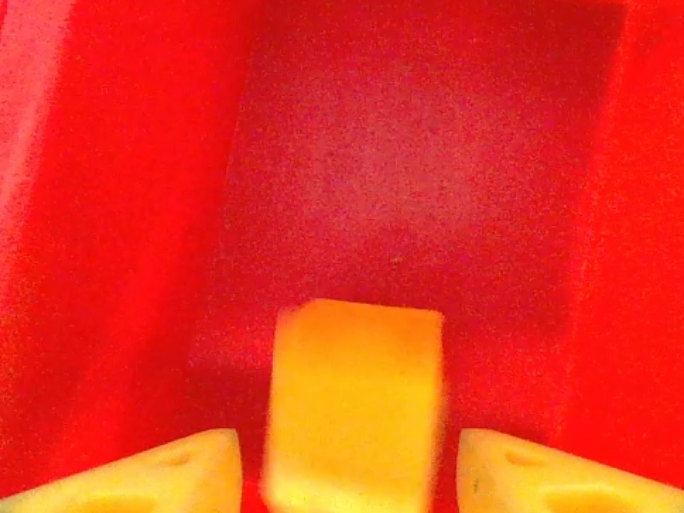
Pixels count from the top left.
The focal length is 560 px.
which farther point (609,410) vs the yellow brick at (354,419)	point (609,410)
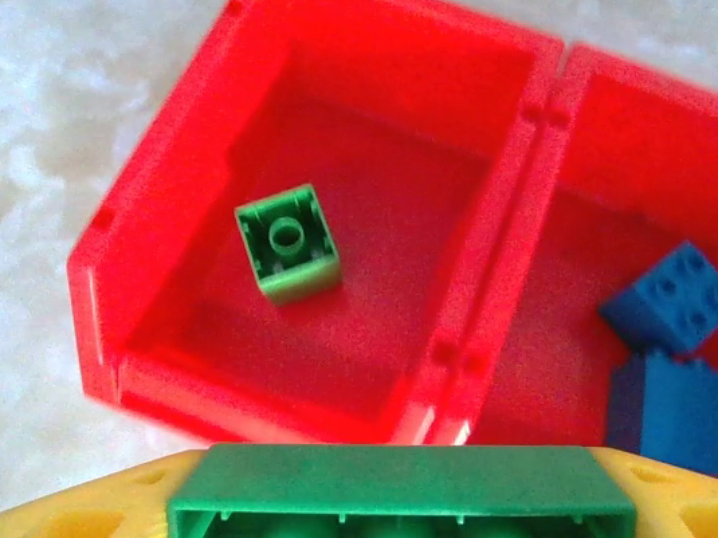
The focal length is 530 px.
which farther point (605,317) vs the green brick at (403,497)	point (605,317)
